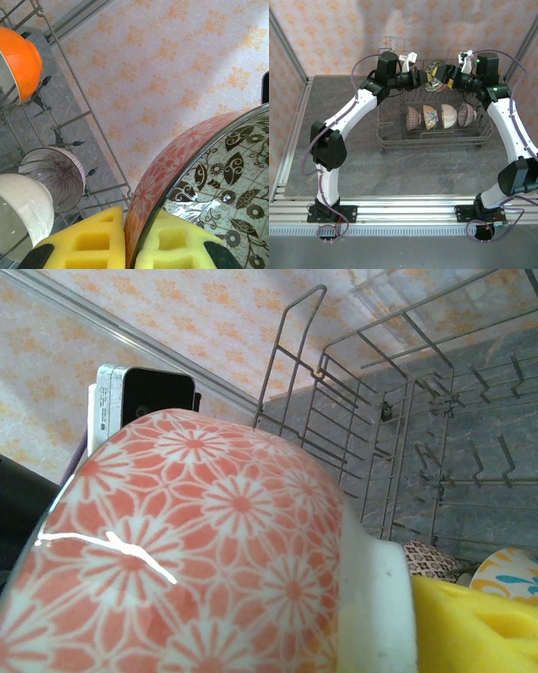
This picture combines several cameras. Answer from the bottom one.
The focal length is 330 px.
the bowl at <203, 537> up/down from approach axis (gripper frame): 3.4cm up
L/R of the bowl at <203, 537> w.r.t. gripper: left
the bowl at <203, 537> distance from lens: 6.1cm
